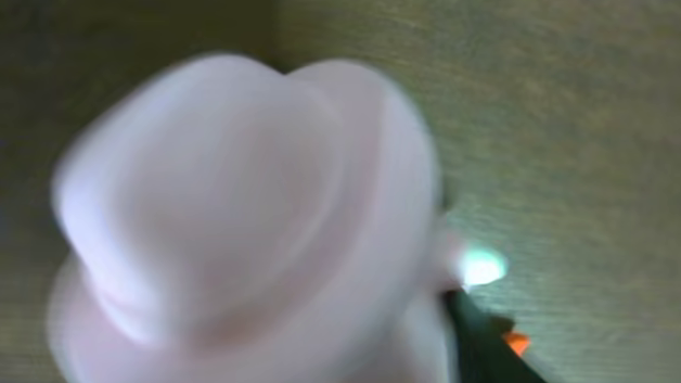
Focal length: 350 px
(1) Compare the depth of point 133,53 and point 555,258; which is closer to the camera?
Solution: point 133,53
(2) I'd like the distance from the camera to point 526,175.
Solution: 10.6 centimetres
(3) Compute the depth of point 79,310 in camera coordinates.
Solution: 9.2 centimetres
